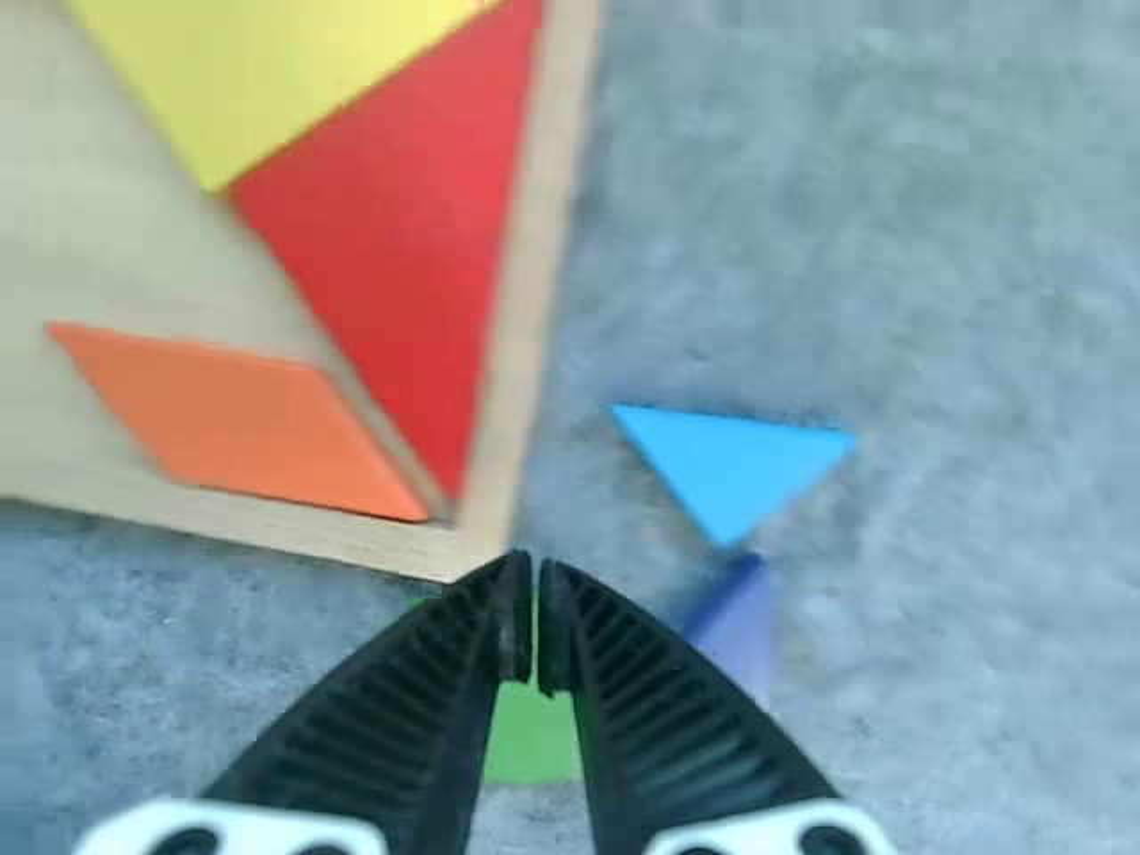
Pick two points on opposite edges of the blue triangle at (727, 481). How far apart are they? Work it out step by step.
Actual size ≈ 2.4 cm
Endpoints: (720, 544), (735, 418)
Apparent size = √((735 - 720)² + (544 - 418)²) = 127 px
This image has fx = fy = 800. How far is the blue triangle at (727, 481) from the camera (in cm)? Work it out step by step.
Depth = focal length · actual size / apparent size = 800 · 2.4 / 127 = 15.1 cm
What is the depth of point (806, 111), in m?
0.15
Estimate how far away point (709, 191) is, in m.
0.15
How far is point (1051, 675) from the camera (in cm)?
16.8
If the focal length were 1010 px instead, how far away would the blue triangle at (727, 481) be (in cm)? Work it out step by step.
Depth = focal length · actual size / apparent size = 1010 · 2.4 / 127 = 19.1 cm
